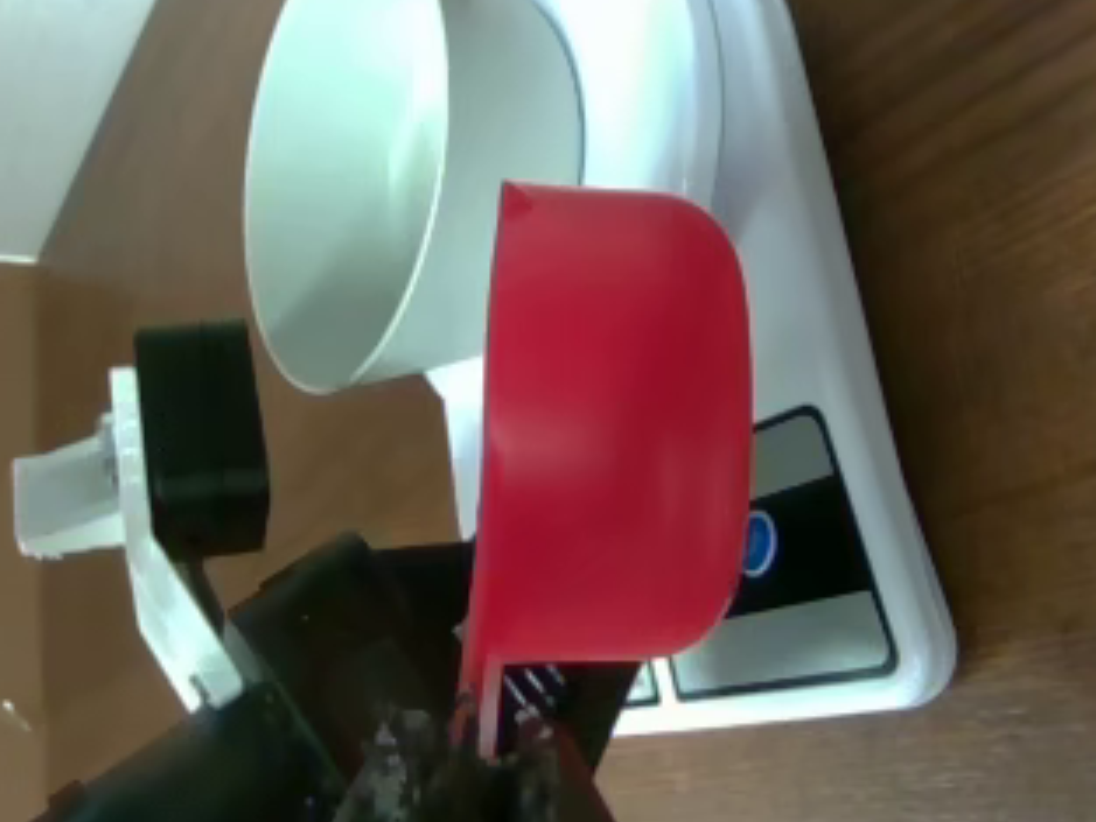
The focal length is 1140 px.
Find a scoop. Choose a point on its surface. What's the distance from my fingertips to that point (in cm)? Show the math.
Where the fingertips would meet: at (492, 776), depth ~ 9.5 cm
Scoop: at (618, 428), depth ~ 10.8 cm
Ahead = object depth - fingertip depth = 10.8 - 9.5 = 1.3 cm
Right of the fingertips ~ 1.2 cm
Down from the fingertips ~ -2.8 cm
Straight-line distance = sqrt(ahead**2 + right**2 + down**2) = sqrt(1.3**2 + 1.2**2 + (-2.8)**2) = 3.3 cm
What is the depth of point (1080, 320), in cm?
20.8
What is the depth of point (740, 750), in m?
0.275
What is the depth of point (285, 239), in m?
0.337
